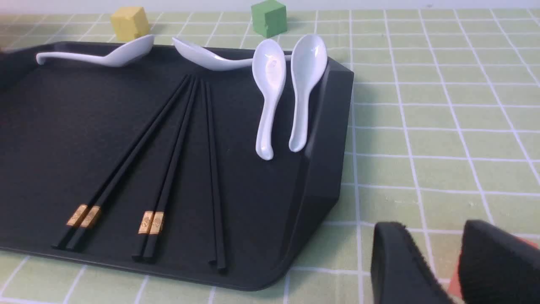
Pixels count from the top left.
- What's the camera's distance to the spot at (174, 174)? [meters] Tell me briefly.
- The spot at (174, 174) appears at a camera distance of 0.335 meters.
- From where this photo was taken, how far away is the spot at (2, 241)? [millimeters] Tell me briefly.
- From the viewpoint of this photo, the spot at (2, 241) is 294 millimeters away.
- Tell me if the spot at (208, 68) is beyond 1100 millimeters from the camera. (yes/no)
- no
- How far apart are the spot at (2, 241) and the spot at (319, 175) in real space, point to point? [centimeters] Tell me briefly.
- Going straight from the spot at (2, 241) to the spot at (319, 175) covers 24.9 centimeters.
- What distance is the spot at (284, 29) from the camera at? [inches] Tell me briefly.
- Along the camera's viewing axis, the spot at (284, 29) is 21.1 inches out.
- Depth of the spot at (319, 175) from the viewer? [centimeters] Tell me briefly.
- The spot at (319, 175) appears at a camera distance of 28.8 centimeters.
